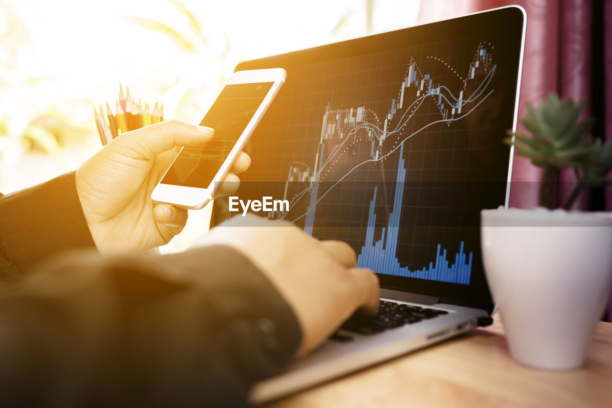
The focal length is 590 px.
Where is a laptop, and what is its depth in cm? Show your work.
Pixel: (393, 174)
Endpoints: (351, 370), (427, 24)
Span in the image = sqrt((427 - 351)**2 + (370 - 24)**2) = 354 px
Physical span ~ 24.5 cm
Distance from the camera = focal length * physical span / span in the image = 590 * 24.5 / 354 = 40.8 cm
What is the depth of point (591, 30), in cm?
50.6
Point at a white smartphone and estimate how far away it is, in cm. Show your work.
Pixel: (224, 141)
Endpoints: (172, 204), (273, 68)
Span in the image = sqrt((273 - 172)**2 + (204 - 68)**2) = 169 px
Physical span ~ 13.9 cm
Distance from the camera = focal length * physical span / span in the image = 590 * 13.9 / 169 = 48.5 cm
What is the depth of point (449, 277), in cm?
37.8
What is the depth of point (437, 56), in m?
0.413
